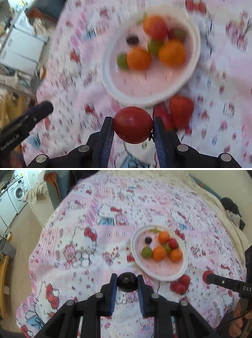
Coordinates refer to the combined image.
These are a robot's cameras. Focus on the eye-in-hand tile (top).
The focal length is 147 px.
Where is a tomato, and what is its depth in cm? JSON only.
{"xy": [133, 124], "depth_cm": 11.0}
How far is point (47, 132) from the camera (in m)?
0.34
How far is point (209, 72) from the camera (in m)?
0.19
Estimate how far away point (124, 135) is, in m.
0.11
